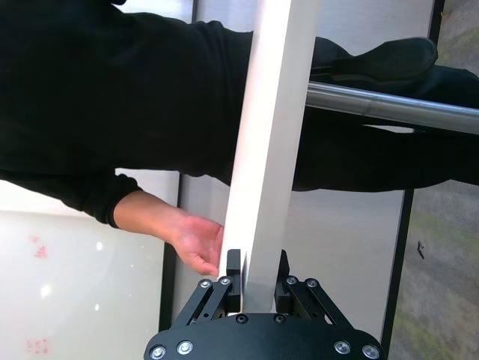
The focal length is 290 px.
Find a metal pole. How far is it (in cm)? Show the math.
Location: (406, 110)
Opposite edges: (392, 120), (396, 96)
Span in pixels = sqrt((396 - 392)^2 + (120 - 96)^2) = 24 px
Physical span: about 2.7 cm
Depth = focal length * physical span / span in pixels = 290 * 2.7 / 24 = 32.6 cm
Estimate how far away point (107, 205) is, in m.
0.600
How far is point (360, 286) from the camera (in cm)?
131.9
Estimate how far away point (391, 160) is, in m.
0.666
